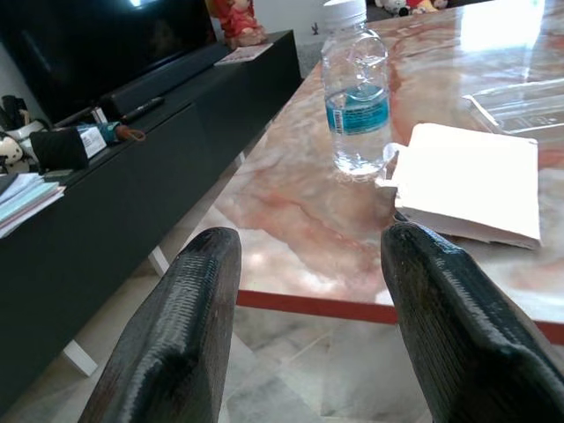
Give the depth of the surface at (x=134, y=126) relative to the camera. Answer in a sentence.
It's about 1.113 m away.
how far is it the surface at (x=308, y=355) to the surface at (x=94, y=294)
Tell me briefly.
Close to 0.590 m.
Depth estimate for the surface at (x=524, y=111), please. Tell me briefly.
Maybe 0.356 m.
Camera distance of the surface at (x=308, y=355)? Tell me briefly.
Roughly 0.979 m.
